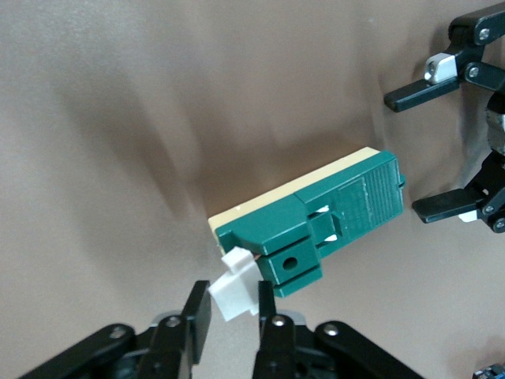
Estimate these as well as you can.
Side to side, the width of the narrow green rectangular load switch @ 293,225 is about 2.0 inches.
